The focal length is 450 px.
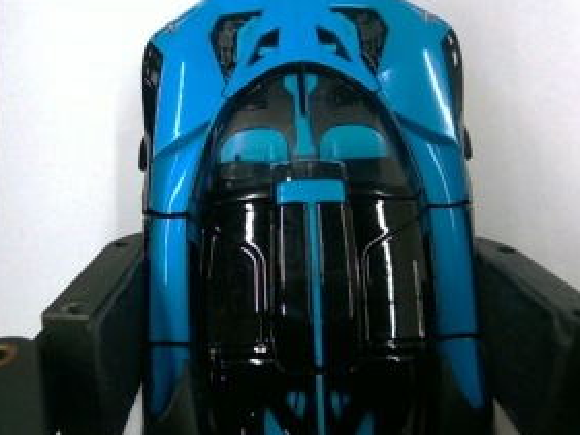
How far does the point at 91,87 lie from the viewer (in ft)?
0.386

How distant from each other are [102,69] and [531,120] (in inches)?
4.50

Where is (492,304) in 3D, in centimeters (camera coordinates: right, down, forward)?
(3.5, 1.5, 8.0)

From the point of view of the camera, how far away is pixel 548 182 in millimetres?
117

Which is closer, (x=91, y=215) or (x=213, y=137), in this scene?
(x=213, y=137)

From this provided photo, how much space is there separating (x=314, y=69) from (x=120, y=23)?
7.2 cm

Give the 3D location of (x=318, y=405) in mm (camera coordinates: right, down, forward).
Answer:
(4, 29, 70)

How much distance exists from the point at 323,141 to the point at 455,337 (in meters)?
0.039

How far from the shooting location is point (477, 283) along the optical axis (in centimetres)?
8.3

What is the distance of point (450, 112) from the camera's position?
0.079 meters

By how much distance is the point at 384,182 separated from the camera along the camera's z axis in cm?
7.6

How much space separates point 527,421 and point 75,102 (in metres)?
0.122

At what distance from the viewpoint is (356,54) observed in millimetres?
80

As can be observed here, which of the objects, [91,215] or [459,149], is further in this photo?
[91,215]

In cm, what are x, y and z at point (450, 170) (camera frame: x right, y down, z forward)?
(2.7, -0.8, 7.7)

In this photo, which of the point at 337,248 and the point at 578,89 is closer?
the point at 337,248

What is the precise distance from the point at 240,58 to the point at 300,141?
1.9 centimetres

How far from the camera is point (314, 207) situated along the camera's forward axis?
0.072 metres

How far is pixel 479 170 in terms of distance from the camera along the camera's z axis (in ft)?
0.383

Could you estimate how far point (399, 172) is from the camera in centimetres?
7.7

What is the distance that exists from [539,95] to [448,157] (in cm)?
6.3
